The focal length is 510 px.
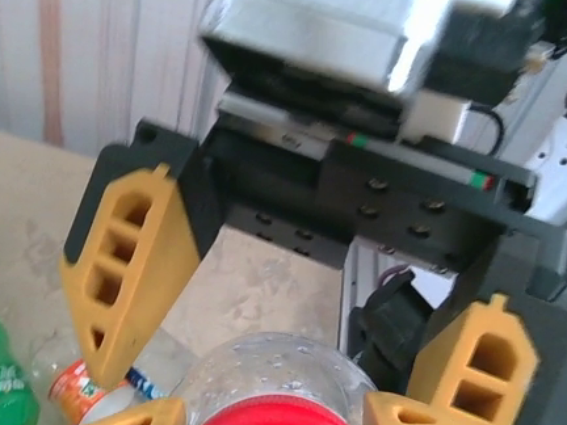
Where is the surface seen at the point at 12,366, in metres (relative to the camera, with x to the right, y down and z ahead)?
(-0.224, 0.128, 0.409)

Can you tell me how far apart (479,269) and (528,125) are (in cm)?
63.1

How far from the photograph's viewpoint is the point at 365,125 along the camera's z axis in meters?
0.148

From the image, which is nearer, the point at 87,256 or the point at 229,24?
the point at 229,24

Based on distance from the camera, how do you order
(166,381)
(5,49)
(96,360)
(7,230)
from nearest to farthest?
(96,360), (166,381), (7,230), (5,49)

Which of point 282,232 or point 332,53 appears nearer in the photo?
point 332,53

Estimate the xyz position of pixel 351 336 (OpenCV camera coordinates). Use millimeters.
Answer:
(78, 144, 593)

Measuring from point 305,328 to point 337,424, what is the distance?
0.533 metres

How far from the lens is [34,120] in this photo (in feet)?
2.571

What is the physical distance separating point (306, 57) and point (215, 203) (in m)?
0.107

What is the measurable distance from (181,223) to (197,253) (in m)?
0.028

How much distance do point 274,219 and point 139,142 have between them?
0.056 meters

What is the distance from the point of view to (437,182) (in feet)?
0.465

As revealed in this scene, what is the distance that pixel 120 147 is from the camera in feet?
0.486

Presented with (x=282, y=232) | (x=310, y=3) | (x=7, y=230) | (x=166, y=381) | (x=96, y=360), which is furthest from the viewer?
(x=7, y=230)

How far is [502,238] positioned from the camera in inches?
5.34

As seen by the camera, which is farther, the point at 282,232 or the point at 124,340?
the point at 282,232

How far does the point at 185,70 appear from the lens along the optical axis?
2.319ft

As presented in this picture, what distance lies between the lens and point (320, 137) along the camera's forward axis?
15.4cm

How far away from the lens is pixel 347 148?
145 mm

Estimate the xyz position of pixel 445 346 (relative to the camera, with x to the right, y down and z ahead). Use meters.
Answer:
(0.044, 0.036, 0.138)

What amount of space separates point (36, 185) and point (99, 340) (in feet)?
1.919

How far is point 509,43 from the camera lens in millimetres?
90
